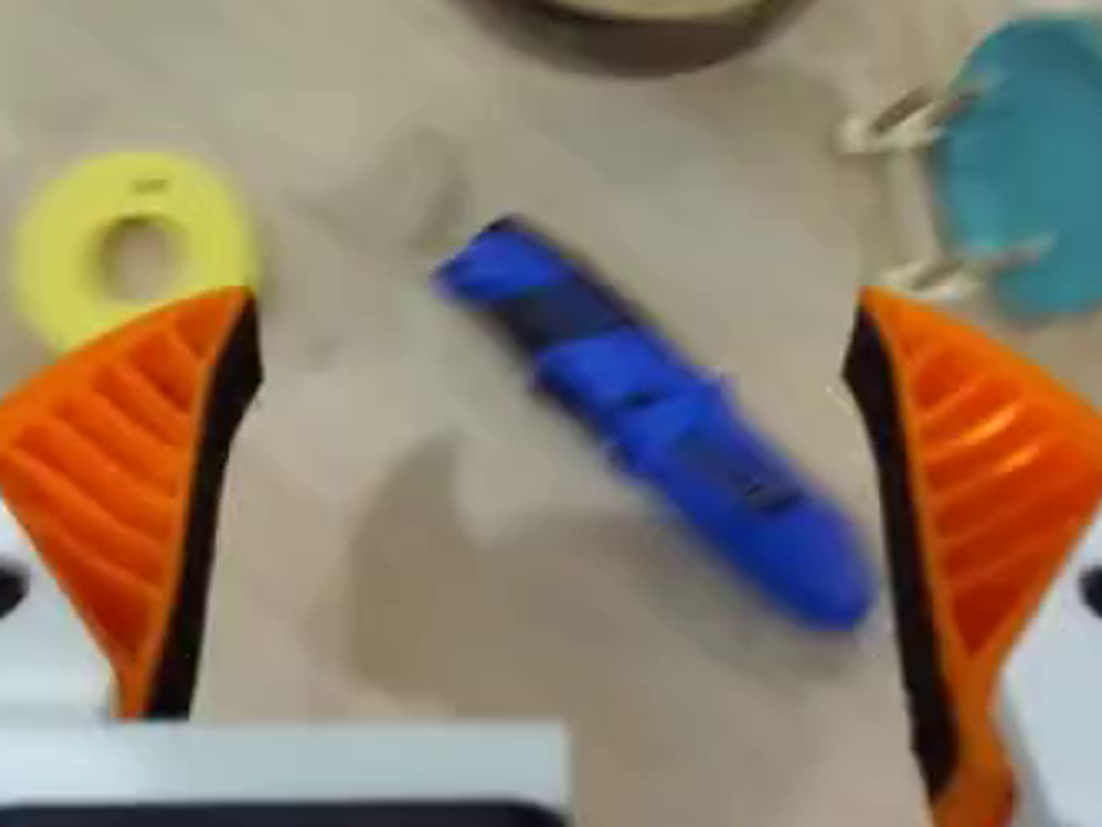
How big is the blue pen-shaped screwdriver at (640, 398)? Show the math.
Actual size ≈ 20.4 cm
Opposite edges: (468, 240), (869, 609)
Apparent size = sqrt((869 - 468)^2 + (609 - 240)^2) = 545 px
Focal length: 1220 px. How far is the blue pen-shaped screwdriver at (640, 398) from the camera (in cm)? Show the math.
Depth = focal length * actual size / apparent size = 1220 * 20.4 / 545 = 45.7 cm
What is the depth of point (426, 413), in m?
0.487
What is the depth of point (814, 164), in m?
0.527
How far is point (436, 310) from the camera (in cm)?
49.5
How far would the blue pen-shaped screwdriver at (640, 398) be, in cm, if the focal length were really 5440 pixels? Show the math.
Depth = focal length * actual size / apparent size = 5440 * 20.4 / 545 = 203.6 cm
